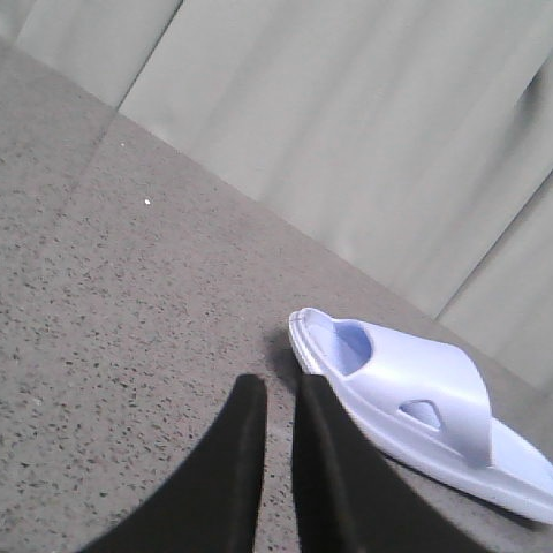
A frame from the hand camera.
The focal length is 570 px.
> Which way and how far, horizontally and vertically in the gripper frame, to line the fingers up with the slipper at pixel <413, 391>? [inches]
Right: 3in, down: 5in.
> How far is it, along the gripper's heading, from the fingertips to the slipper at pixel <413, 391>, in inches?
7in.
